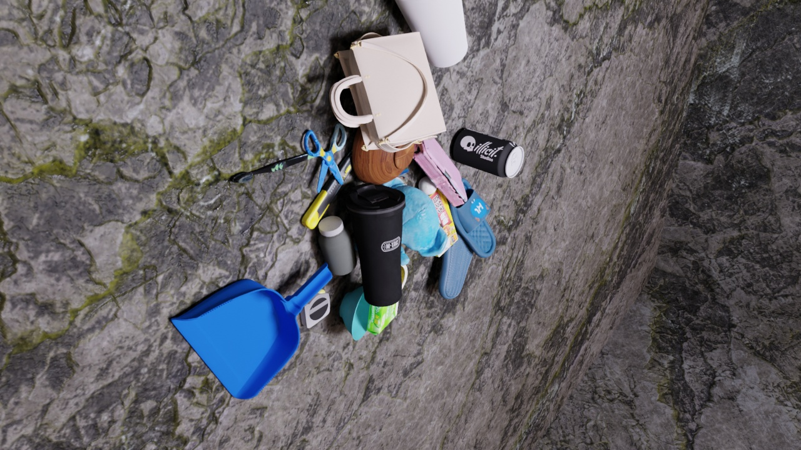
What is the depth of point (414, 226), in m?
1.09
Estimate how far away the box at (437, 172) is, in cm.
120.0
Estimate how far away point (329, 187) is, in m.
1.01
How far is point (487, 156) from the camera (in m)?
1.22
